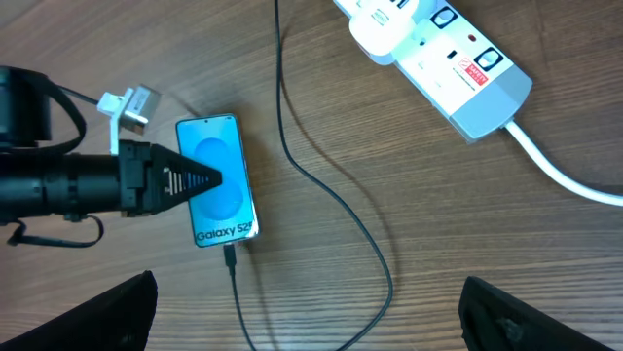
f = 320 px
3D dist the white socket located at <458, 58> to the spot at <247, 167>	0.242 m
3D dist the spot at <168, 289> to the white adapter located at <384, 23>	0.400 m
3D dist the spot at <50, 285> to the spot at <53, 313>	0.045 m
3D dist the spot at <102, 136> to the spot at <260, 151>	0.272 m
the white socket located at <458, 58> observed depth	0.268 m
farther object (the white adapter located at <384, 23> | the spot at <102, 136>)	The spot at <102, 136>
